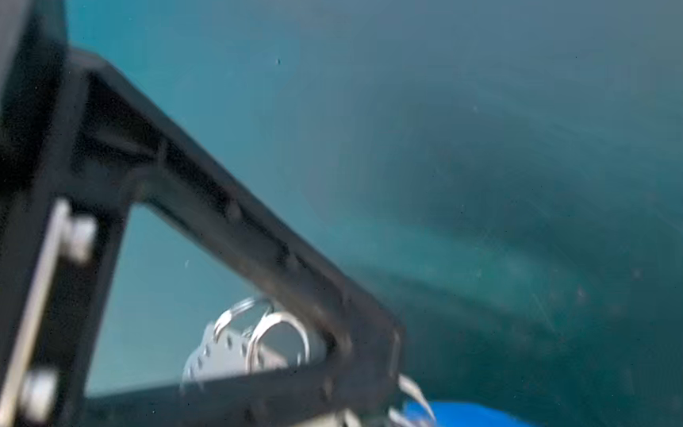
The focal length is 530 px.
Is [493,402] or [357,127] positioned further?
[357,127]

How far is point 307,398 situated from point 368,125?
157mm

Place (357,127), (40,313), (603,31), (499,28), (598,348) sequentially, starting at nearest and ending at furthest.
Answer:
(40,313)
(598,348)
(603,31)
(499,28)
(357,127)

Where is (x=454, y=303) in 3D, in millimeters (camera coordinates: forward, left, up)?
(189, -40, -29)

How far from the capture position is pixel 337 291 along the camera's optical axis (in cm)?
9.9

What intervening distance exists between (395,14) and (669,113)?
0.411 feet

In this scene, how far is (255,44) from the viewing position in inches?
12.11

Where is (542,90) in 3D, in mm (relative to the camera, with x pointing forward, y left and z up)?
(194, -72, 42)

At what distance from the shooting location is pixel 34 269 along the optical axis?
6.7 cm

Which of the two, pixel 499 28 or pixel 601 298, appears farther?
pixel 499 28

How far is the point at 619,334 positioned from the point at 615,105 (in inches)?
2.75

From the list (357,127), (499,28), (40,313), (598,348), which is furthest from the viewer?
(357,127)

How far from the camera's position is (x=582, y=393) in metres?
0.157

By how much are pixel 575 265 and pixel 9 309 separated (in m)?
0.155

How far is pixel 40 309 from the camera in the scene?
68mm

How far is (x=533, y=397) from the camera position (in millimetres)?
165

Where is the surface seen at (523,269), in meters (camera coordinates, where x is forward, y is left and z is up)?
(0.178, -0.060, -0.017)

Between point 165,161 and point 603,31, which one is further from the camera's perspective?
point 603,31

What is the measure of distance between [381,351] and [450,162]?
117 mm

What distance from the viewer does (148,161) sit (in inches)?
3.15

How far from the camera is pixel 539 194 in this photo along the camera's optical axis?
0.600 feet

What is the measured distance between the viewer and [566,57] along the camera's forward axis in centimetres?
19.2
